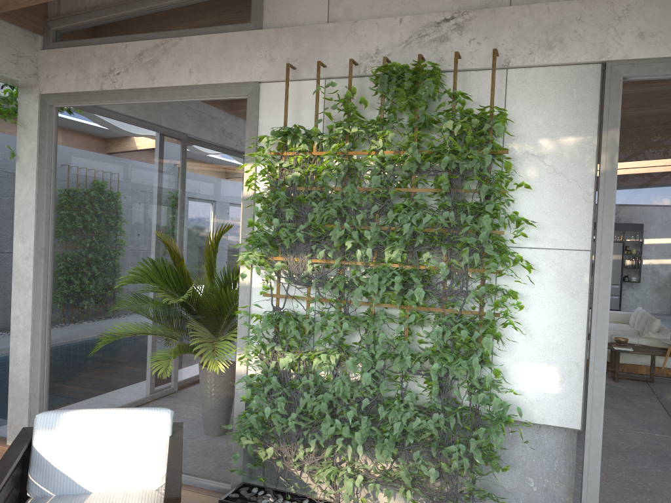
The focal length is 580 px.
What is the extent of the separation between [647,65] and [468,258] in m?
1.30

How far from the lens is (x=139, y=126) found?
405 cm

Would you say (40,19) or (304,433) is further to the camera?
(40,19)

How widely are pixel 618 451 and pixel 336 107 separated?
237 cm

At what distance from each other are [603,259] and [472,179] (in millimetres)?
778

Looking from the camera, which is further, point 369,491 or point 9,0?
point 9,0

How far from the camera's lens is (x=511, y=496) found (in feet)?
10.6

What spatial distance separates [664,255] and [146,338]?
3.22m

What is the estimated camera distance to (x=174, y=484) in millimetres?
2497

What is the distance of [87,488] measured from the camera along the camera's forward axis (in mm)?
2794

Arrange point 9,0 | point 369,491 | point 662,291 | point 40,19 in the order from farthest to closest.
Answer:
point 40,19
point 9,0
point 369,491
point 662,291

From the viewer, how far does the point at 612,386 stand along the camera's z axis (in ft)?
9.84

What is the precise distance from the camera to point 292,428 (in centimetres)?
334

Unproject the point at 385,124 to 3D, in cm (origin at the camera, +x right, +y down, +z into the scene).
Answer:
(27, -70, 319)

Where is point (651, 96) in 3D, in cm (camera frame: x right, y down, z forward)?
(159, -78, 293)

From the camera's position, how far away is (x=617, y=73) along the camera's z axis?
295 centimetres

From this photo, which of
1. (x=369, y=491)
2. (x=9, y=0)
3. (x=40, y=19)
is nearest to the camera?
(x=369, y=491)

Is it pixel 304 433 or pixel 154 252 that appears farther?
pixel 154 252

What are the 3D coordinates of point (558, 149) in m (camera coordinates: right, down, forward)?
(1.18, -0.54, 3.07)

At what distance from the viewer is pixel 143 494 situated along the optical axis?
2.81 m

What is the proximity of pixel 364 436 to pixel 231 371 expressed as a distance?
3.39 feet

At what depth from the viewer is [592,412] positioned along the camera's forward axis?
9.83 feet

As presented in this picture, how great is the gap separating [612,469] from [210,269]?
2.61m
